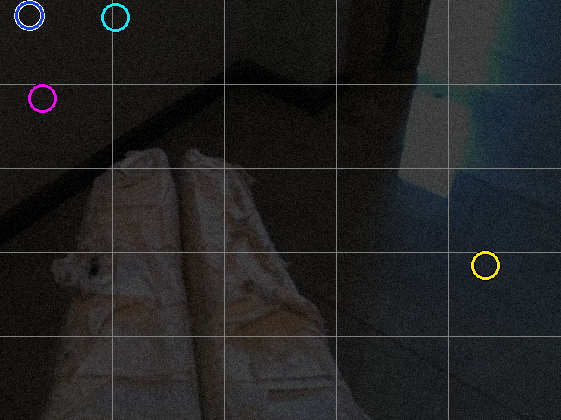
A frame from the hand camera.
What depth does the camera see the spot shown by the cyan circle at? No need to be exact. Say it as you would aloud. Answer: one hundred twelve centimetres
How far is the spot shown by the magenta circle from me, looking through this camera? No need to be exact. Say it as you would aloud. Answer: one hundred seven centimetres
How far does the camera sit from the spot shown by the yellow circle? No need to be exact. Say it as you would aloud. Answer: one hundred fourteen centimetres
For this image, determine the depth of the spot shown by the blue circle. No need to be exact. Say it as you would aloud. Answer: ninety-eight centimetres
